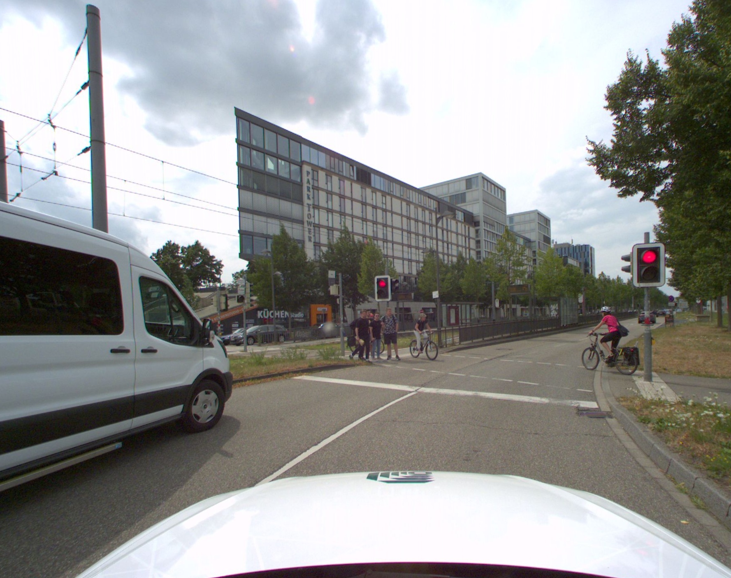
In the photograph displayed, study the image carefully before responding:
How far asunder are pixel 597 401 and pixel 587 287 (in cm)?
4942

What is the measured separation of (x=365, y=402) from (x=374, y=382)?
6.88ft

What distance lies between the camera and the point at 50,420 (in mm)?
3421

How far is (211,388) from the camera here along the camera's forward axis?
18.1 ft

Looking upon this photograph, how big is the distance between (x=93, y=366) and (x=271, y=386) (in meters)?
5.08

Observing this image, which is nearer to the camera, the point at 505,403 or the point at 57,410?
the point at 57,410

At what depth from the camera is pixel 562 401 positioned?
22.4 feet

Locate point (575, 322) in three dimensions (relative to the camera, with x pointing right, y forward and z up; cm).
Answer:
(2130, 3875, -334)

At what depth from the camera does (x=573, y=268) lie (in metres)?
41.0

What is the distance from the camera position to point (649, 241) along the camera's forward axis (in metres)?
9.01

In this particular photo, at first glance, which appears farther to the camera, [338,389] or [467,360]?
[467,360]

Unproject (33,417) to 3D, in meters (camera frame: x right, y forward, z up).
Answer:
(-2.57, 3.23, -1.00)

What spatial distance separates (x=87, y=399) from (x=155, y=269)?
162 centimetres

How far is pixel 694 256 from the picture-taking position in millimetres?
24513

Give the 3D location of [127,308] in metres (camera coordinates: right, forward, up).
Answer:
(-2.44, 4.32, -0.22)

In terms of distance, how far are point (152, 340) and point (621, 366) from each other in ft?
34.3

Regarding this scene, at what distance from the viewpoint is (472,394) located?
24.9 ft

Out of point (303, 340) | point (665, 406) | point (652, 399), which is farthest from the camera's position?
point (303, 340)

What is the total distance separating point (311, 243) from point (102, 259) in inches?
2317

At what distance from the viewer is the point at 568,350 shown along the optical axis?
55.5 ft

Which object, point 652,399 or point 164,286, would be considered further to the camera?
point 652,399

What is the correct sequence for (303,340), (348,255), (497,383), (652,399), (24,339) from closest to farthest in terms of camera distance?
(24,339) → (652,399) → (497,383) → (303,340) → (348,255)

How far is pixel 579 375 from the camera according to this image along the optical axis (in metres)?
9.84
